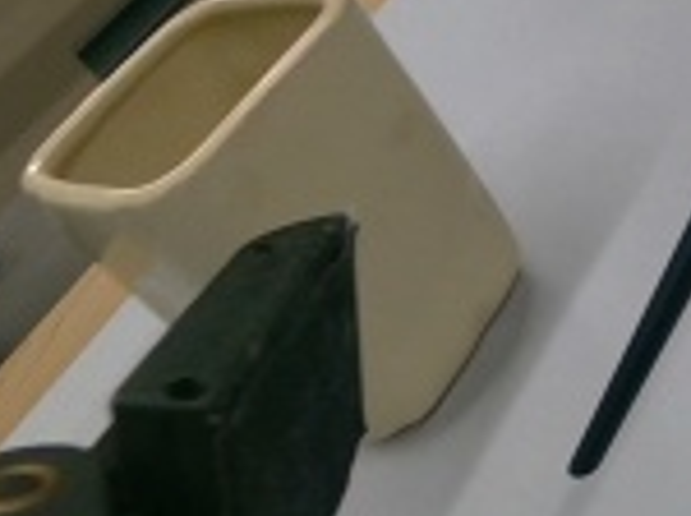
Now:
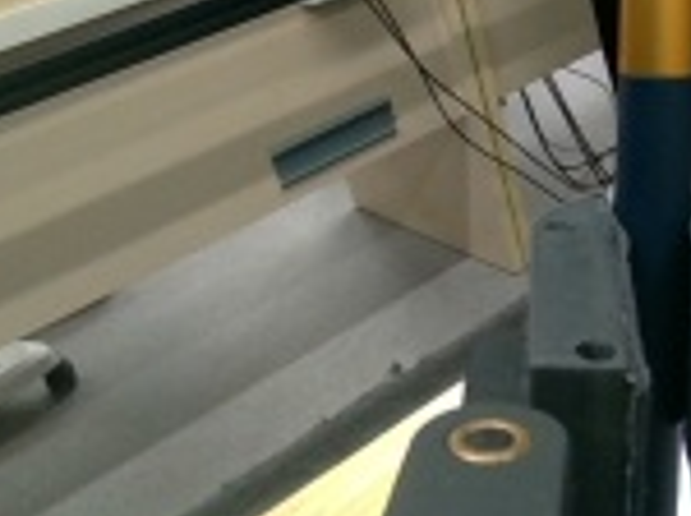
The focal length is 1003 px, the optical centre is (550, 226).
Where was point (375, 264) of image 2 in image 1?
hidden
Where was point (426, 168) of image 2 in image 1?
hidden
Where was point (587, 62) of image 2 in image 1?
out of view
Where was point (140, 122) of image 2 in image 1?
out of view
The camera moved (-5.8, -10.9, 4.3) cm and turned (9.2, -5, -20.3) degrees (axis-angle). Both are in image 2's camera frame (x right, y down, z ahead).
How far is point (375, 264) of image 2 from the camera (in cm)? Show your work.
In image 1: hidden, so can't triangulate
Estimated depth: about 198.6 cm
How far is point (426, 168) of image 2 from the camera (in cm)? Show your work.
In image 1: hidden, so can't triangulate
Estimated depth: about 189.3 cm
